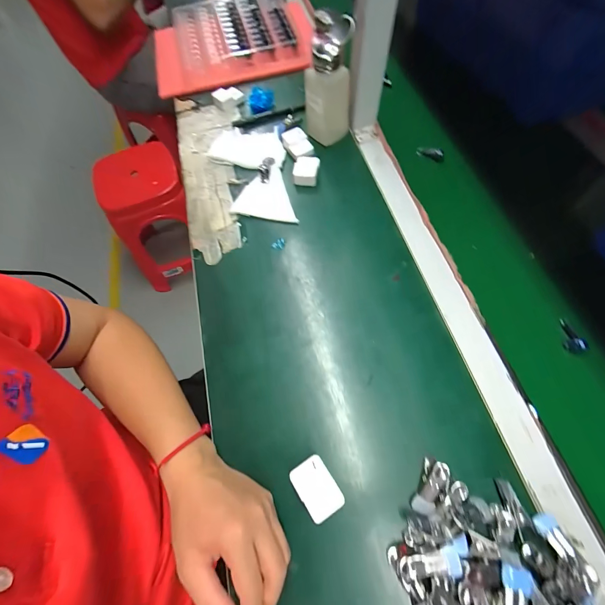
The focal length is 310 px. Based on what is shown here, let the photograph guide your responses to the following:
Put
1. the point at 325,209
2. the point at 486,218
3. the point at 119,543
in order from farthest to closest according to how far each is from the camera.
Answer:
the point at 486,218 → the point at 325,209 → the point at 119,543

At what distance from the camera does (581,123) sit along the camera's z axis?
514 mm

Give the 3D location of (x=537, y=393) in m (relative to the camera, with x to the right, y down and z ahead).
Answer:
(0.391, 0.151, 0.510)

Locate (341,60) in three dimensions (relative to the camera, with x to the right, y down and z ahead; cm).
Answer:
(5.3, -33.4, 42.3)

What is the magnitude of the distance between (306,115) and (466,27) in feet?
1.148

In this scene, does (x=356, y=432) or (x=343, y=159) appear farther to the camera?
(x=343, y=159)

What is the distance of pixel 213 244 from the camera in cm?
44.6

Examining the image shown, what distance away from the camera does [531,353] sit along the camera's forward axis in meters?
0.525

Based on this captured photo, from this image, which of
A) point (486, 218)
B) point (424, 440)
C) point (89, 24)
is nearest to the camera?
point (424, 440)

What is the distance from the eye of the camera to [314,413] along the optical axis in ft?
1.127

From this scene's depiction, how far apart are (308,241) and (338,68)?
24.5cm

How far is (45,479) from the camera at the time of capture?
21.3 centimetres

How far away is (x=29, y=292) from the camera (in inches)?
11.05

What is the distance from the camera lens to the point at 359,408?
34.6 cm

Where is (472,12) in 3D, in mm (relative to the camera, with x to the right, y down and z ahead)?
(306, -522, 553)

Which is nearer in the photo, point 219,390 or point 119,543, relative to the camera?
point 119,543

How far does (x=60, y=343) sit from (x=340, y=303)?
30.8cm

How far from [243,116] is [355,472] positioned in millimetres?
607

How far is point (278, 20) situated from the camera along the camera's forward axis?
2.088ft

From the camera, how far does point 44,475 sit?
8.40 inches

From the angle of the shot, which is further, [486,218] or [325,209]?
[486,218]

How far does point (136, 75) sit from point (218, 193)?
2.660 ft

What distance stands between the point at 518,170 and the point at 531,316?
0.287 m
